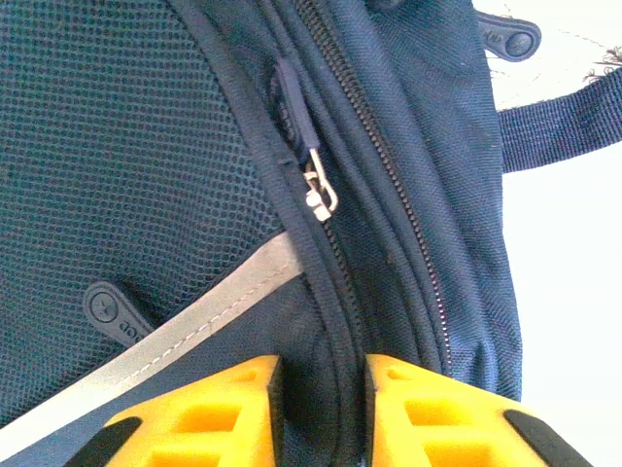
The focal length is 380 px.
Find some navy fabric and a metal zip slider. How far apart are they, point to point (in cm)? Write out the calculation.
Navy fabric: pixel (556, 130), depth ≈ 14.0 cm
Metal zip slider: pixel (286, 94), depth ≈ 8.7 cm
Offset in the image plane ≈ 9.7 cm
Depth offset = 14.0 - 8.7 = 5.3 cm
Total distance = √(offset in the image plane² + depth offset²) = √(9.7² + 5.3²) = 11.1 cm
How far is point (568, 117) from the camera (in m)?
0.138
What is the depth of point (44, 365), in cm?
9.6
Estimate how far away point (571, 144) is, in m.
0.139
